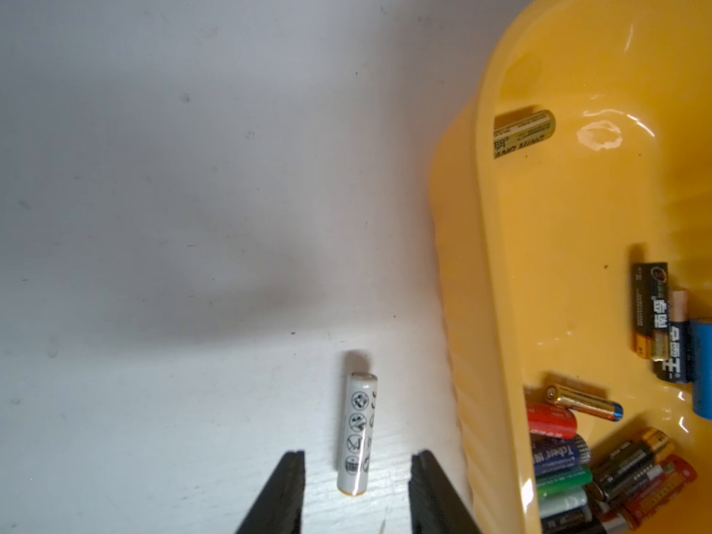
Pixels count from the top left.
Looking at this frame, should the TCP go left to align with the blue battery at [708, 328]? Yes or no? No
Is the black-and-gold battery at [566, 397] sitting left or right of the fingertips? Measured against the claw, the black-and-gold battery at [566, 397] lies right.
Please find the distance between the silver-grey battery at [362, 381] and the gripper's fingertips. The distance separating the silver-grey battery at [362, 381] from the fingertips is 5.0 centimeters.
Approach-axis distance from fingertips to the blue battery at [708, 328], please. In the gripper's forward direction, the gap from the tips to the blue battery at [708, 328] measures 7.4 centimeters.
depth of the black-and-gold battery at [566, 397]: The black-and-gold battery at [566, 397] has a depth from the camera of 16.5 centimeters.
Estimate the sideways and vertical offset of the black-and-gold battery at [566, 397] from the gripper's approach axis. To center the black-and-gold battery at [566, 397] on the tool axis, the gripper moves 10.5 centimeters right and 3.6 centimeters down.
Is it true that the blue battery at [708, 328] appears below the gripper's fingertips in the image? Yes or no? No.
